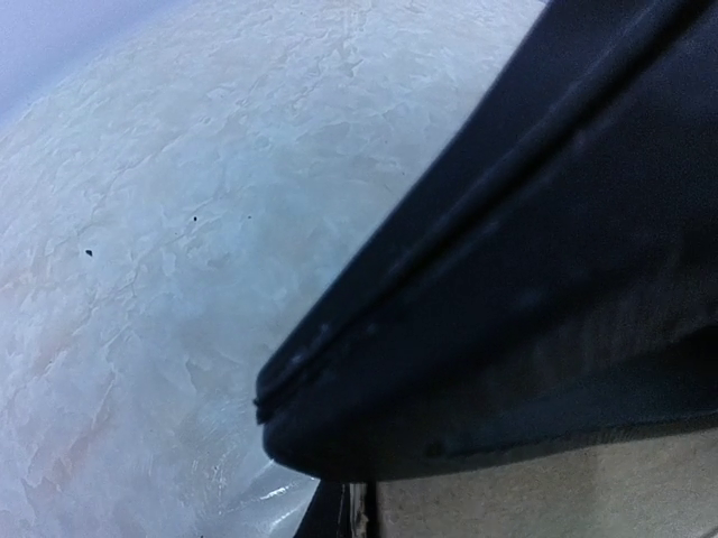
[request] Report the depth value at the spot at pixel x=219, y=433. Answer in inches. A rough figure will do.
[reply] 6 in
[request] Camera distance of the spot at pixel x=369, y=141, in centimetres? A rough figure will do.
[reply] 23 cm
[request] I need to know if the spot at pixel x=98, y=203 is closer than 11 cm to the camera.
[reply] No
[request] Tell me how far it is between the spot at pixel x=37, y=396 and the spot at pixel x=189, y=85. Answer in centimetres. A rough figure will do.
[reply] 24 cm
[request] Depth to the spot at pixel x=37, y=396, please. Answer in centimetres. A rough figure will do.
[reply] 14 cm
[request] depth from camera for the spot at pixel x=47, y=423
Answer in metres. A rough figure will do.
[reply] 0.14 m
